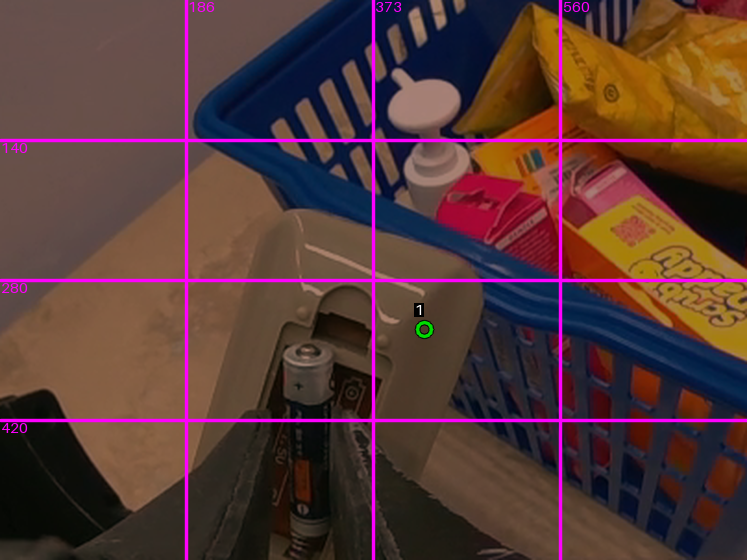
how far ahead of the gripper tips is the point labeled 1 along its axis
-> 1 cm.
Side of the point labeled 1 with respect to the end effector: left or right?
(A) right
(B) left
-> A
